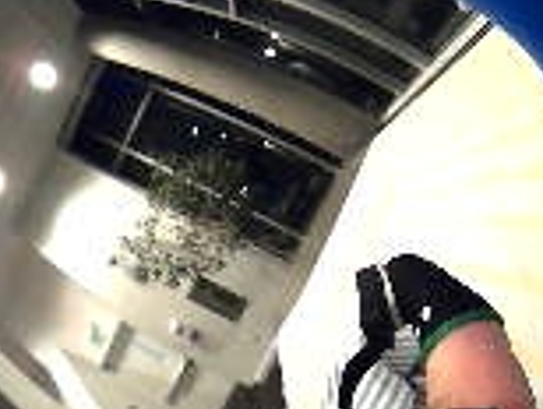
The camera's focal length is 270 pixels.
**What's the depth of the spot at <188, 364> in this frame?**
10.0 feet, roughly.

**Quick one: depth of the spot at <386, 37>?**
I'd say 5.9 feet.

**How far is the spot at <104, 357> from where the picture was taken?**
Close to 9.5 feet.

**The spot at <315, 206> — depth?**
I'd say 11.9 feet.

